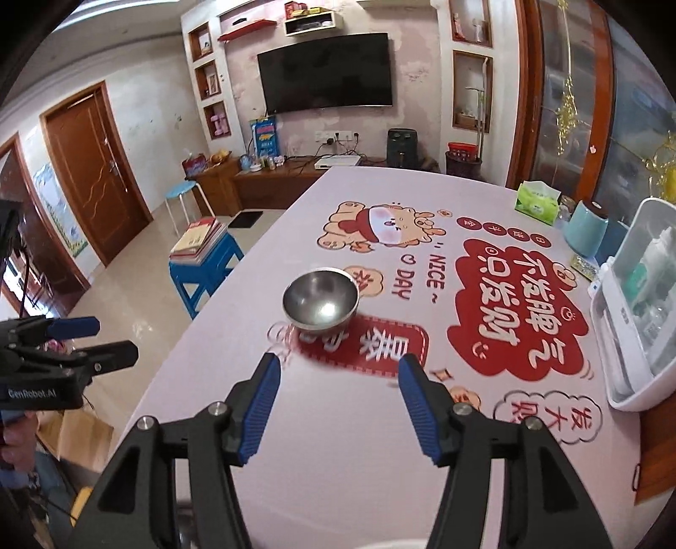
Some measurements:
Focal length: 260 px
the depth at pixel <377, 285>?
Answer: 43.9 centimetres.
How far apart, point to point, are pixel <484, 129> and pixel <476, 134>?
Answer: 7.8 centimetres.
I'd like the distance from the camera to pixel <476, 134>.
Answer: 140.9 centimetres.
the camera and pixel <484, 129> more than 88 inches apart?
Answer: No.
